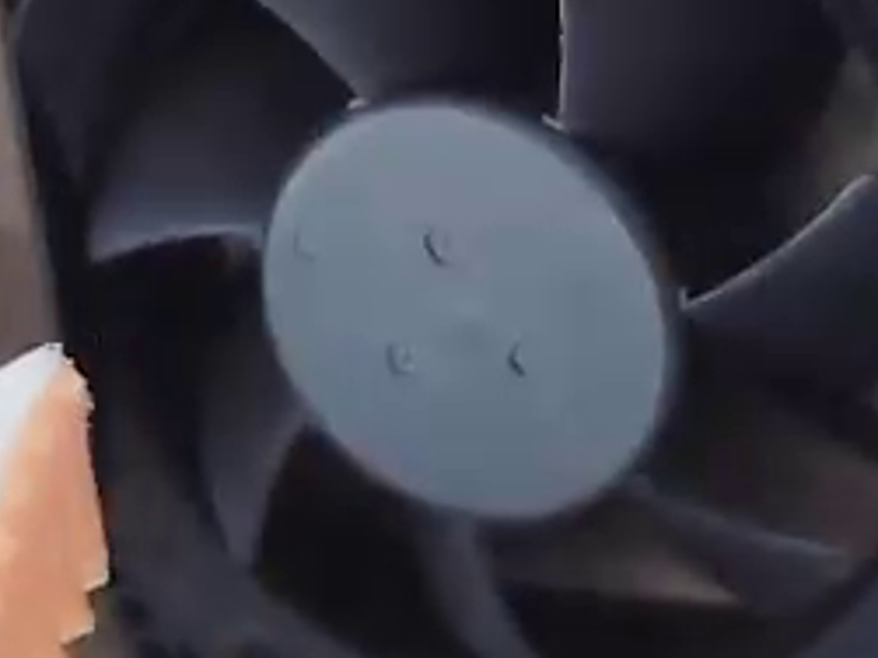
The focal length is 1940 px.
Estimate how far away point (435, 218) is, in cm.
17.6
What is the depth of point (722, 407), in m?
0.181
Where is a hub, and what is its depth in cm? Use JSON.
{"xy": [466, 306], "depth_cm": 17.7}
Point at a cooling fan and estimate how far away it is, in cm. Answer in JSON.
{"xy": [515, 159], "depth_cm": 17.1}
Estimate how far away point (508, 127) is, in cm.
17.1
